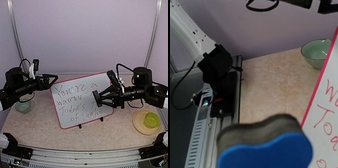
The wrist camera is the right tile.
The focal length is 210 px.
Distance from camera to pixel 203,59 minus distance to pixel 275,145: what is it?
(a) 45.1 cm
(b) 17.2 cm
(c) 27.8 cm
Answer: a
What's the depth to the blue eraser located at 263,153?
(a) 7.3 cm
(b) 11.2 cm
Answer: a
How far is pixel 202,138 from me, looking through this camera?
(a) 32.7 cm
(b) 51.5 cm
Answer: b
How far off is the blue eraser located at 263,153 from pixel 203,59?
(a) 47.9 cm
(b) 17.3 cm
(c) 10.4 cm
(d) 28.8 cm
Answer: a
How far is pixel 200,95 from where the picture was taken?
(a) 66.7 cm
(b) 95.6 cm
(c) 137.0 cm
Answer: a
